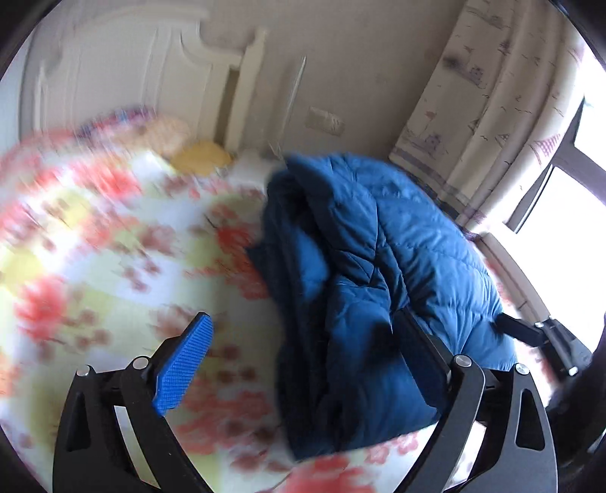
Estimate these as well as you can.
### Roughly how far is the blue quilted jacket @ (379, 273) from the flowered bedspread @ (114, 266) in the actual scene?
A. 420 millimeters
B. 238 millimeters
C. 742 millimeters
D. 135 millimeters
B. 238 millimeters

### So how far is the point at (235, 132) from the point at (369, 318)?
A. 2644 millimeters
B. 583 millimeters
C. 965 millimeters
D. 1597 millimeters
C. 965 millimeters

### Which is more close to camera, the flowered bedspread @ (114, 266) or the blue quilted jacket @ (379, 273)?
A. the blue quilted jacket
B. the flowered bedspread
A. the blue quilted jacket

### How far back from the lens is the point at (191, 198)?
A. 69 millimeters
B. 293 millimeters
C. 142 millimeters
D. 607 millimeters
B. 293 millimeters

### depth of the point at (268, 427)
A. 72 millimeters
B. 125 millimeters
C. 215 millimeters
B. 125 millimeters

### what's the real distance the point at (334, 268) to the point at (191, 198)
A. 517 millimeters
B. 2320 millimeters
C. 1095 millimeters
D. 244 millimeters
D. 244 millimeters

### Say the depth of the point at (235, 132).
A. 855 millimeters
B. 1433 millimeters
A. 855 millimeters

